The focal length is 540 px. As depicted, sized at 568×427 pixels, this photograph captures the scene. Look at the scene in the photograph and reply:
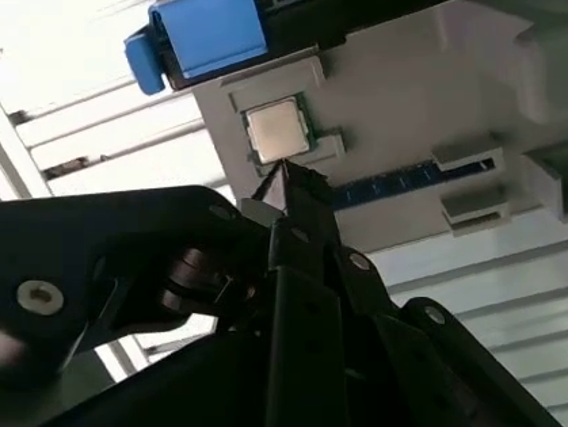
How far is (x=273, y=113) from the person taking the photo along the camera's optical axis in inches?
12.33

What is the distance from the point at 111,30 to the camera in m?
0.304

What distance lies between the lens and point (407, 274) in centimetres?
38.4

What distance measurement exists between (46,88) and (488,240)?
11.92 inches

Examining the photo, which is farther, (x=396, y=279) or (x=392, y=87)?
(x=396, y=279)

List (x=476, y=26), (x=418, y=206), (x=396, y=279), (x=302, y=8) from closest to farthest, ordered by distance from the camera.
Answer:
(x=302, y=8) → (x=476, y=26) → (x=418, y=206) → (x=396, y=279)

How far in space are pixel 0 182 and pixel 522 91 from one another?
0.312 metres

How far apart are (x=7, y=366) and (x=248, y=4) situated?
11.4cm

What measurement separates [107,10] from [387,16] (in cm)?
20.1

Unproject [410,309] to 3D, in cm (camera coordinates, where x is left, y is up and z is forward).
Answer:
(-2.9, -2.2, 12.6)

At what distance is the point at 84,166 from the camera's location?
0.345 metres

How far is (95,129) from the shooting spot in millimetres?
331

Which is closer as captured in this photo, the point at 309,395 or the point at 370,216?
the point at 309,395

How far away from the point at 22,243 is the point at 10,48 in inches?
10.84

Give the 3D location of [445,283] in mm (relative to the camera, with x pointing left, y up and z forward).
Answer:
(-115, -50, 388)

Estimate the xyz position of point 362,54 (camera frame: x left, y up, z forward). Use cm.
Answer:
(-4.4, 8.8, 30.4)

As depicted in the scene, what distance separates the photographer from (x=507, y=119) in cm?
32.5

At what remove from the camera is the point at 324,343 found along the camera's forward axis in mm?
90

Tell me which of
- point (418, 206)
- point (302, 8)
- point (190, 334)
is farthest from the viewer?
point (190, 334)

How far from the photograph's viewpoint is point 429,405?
87 millimetres

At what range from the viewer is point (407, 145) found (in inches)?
12.99

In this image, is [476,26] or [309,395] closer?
[309,395]
